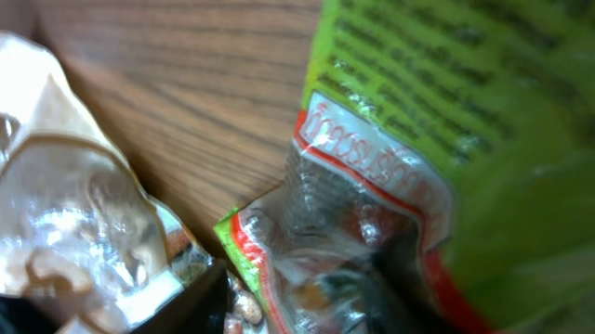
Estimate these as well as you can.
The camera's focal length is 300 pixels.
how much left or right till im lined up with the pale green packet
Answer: right 36 millimeters
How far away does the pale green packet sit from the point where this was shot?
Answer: roughly 71 millimeters
